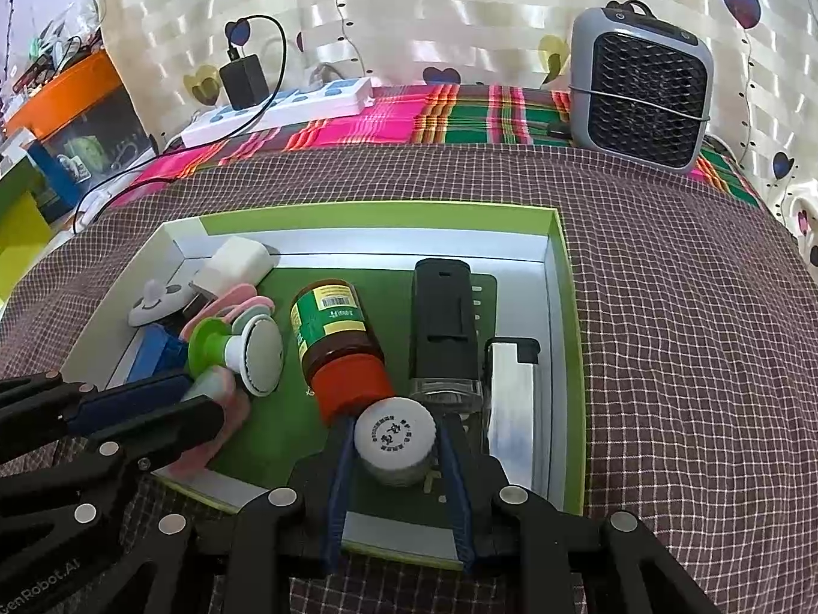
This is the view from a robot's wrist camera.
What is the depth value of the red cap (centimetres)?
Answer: 12.1
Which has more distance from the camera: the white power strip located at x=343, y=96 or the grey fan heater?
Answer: white power strip
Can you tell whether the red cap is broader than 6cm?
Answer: No.
